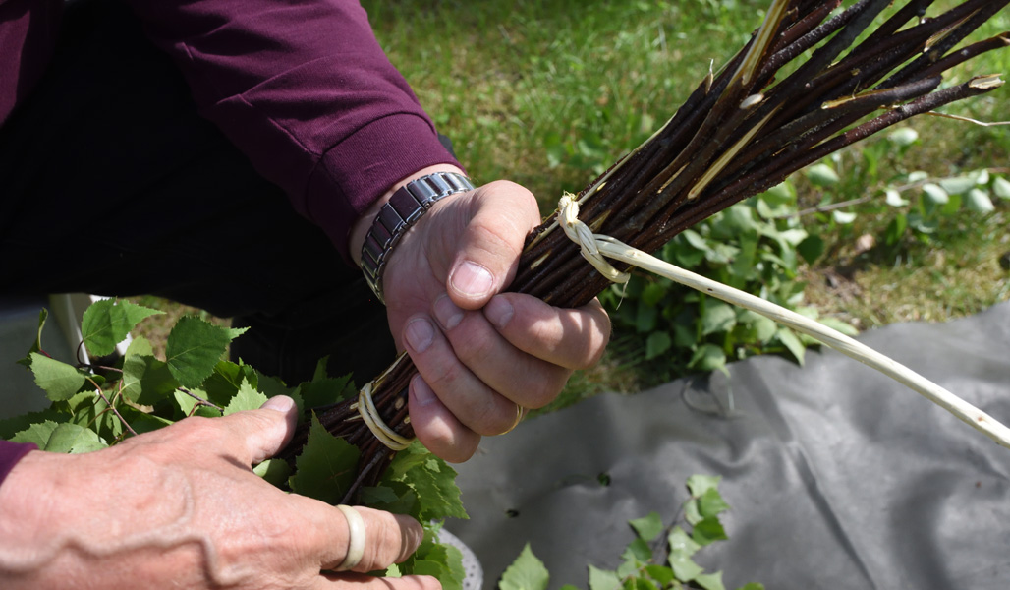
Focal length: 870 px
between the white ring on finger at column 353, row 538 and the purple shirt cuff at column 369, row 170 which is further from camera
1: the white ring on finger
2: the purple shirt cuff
2
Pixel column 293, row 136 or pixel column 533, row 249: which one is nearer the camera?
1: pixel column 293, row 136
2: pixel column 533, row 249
2
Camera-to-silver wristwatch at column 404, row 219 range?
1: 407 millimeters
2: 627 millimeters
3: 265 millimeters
1
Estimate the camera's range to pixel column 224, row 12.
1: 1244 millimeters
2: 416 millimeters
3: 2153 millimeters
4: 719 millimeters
2
